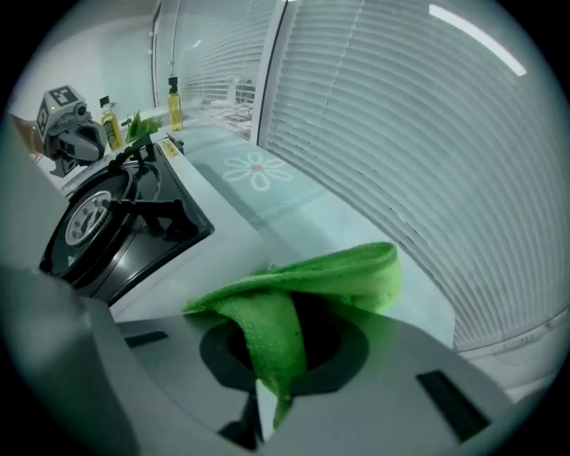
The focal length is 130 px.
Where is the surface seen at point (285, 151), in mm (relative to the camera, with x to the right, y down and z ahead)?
(-6, -220, 357)

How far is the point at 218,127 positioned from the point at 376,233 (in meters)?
0.624

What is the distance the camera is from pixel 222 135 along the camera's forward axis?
369 mm

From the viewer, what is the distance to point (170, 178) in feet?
0.328

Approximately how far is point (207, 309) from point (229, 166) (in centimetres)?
28.4

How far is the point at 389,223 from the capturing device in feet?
0.861

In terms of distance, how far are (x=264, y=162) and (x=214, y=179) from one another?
13.0 centimetres

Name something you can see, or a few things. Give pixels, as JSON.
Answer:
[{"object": "green cloth", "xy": [307, 280]}]

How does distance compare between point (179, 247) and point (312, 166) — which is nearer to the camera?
point (179, 247)

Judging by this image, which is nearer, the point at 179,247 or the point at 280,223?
the point at 179,247

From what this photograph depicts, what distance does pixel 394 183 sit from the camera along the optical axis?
21.7 centimetres

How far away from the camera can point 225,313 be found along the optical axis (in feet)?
0.229

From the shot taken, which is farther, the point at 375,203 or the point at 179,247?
the point at 375,203

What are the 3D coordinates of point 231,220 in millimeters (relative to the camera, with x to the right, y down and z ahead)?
(-41, -6, 93)

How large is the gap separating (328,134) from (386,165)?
0.139 m

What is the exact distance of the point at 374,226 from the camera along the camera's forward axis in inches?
10.19

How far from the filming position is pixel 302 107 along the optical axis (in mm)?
253

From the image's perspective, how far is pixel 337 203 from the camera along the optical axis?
0.907 feet
